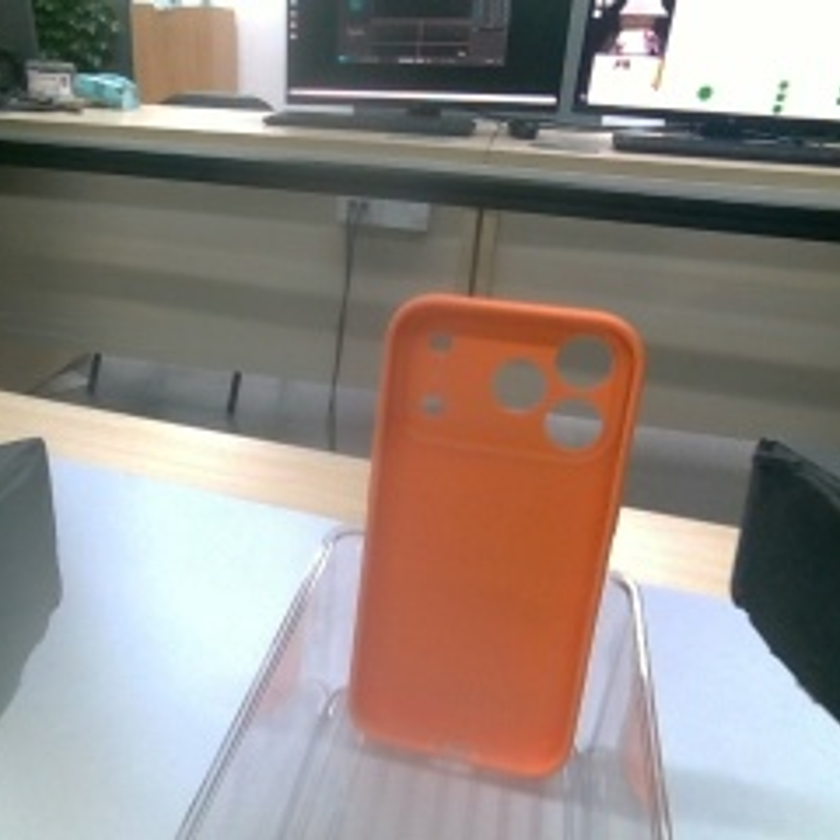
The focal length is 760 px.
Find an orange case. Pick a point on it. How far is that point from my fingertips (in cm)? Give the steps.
Where the fingertips would meet: pixel (387, 477), depth ≈ 11.2 cm
Orange case: pixel (495, 474), depth ≈ 23.8 cm
Ahead = object depth − fingertip depth = 23.8 − 11.2 = 12.6 cm
Right of the fingertips ≈ 4.4 cm
Down from the fingertips ≈ 0.8 cm
Distance = √(ahead² + right² + down²) = √(12.6² + 4.4² + 0.8²) = 13.4 cm
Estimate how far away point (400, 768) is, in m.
0.256
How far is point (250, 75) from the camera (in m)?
2.747
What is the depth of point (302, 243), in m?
1.454
